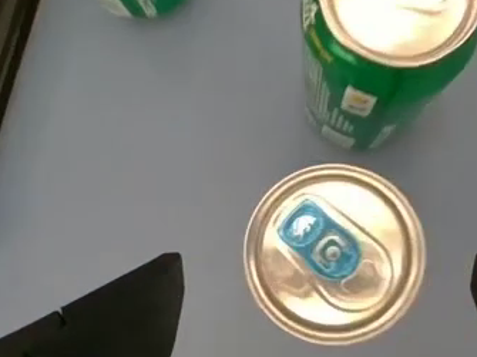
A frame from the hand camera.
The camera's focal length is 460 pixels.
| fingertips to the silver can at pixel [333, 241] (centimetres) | 3.2 |
